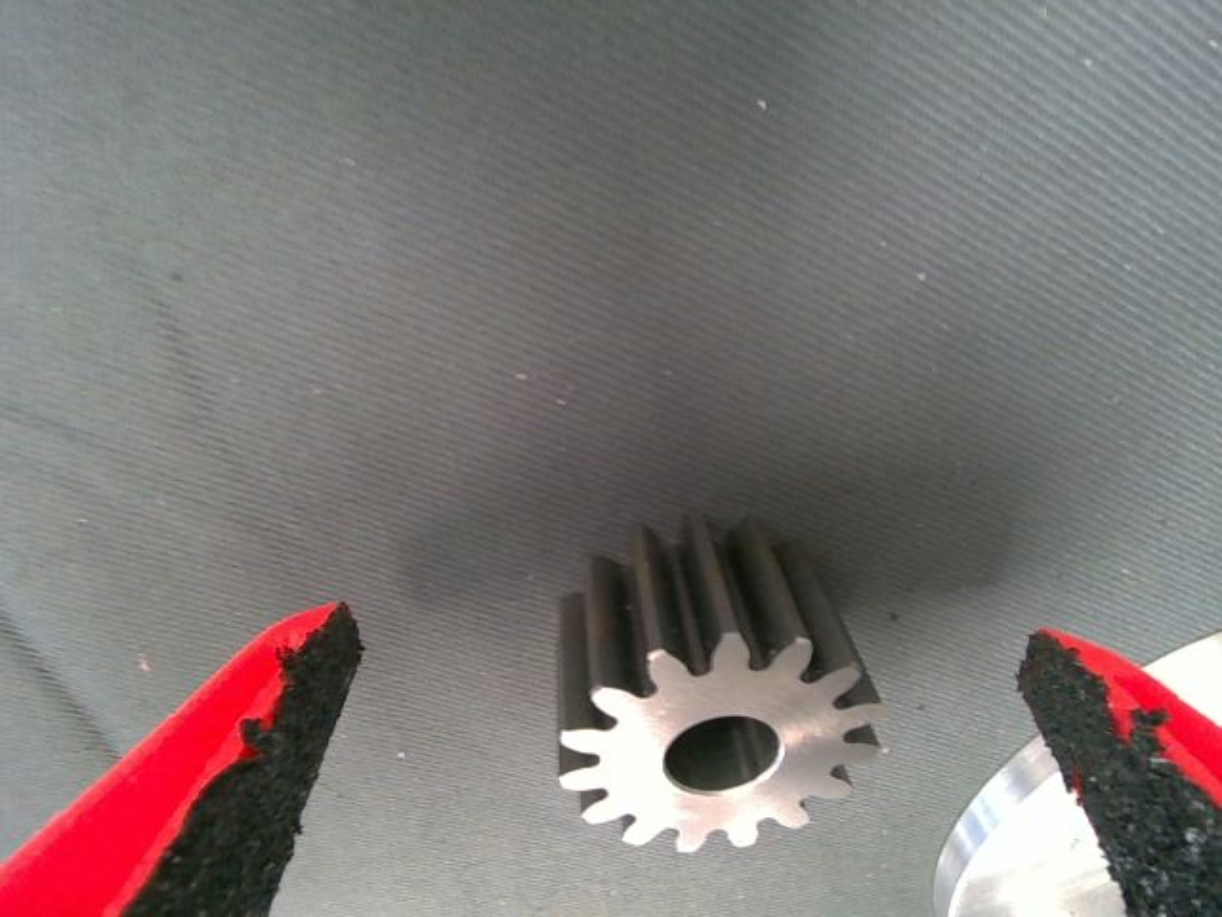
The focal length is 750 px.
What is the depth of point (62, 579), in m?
0.099
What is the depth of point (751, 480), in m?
0.101
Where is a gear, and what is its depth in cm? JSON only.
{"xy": [718, 698], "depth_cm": 8.3}
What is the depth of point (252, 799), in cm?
6.9
